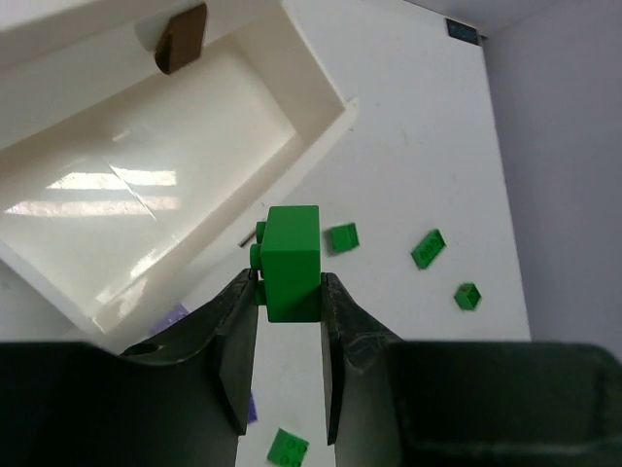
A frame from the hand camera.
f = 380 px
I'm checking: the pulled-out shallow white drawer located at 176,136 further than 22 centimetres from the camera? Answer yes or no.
yes
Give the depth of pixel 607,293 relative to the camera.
The depth is 67.6 centimetres.
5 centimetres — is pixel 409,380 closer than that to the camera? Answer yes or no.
yes
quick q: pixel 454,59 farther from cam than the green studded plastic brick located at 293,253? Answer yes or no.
yes
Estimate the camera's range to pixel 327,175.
The depth is 47.9 centimetres.
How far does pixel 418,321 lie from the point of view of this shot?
Its depth is about 55.1 centimetres.
